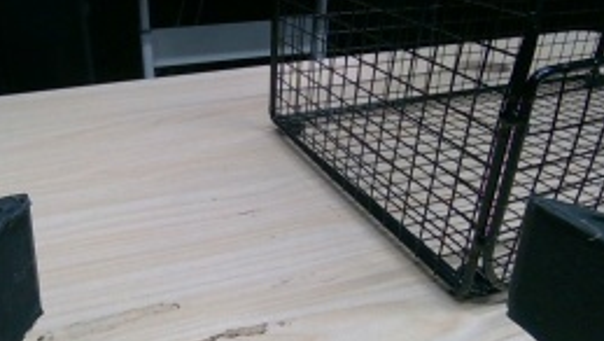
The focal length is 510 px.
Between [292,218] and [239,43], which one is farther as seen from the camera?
[239,43]

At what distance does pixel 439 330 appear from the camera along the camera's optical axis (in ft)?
0.68

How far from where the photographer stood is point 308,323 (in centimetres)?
20.5

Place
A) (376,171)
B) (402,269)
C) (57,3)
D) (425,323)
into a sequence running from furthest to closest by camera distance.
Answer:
(57,3) > (376,171) > (402,269) > (425,323)

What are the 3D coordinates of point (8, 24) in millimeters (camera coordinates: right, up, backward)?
(-1086, 543, -1746)

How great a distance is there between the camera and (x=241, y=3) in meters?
2.27

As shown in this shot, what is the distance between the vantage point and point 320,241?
0.845ft

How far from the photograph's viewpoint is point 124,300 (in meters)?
0.21

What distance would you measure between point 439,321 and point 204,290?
0.10 m

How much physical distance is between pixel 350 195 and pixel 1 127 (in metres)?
0.28

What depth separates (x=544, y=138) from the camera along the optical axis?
1.253ft

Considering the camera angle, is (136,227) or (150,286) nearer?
(150,286)

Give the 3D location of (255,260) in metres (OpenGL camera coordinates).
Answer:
(-0.023, -0.043, -0.241)

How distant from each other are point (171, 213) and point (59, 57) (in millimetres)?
1903

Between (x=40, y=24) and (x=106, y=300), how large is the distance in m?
1.94

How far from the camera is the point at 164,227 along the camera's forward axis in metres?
0.26

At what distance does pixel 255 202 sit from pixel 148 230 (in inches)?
2.49

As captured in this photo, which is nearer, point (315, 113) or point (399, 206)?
point (399, 206)

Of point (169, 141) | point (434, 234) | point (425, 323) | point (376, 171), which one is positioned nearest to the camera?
point (425, 323)

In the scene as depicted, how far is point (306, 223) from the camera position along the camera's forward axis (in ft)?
0.89

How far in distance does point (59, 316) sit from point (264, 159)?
0.569 feet

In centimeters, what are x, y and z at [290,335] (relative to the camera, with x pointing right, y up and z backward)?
(-0.5, -6.5, -19.8)

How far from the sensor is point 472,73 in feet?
1.71
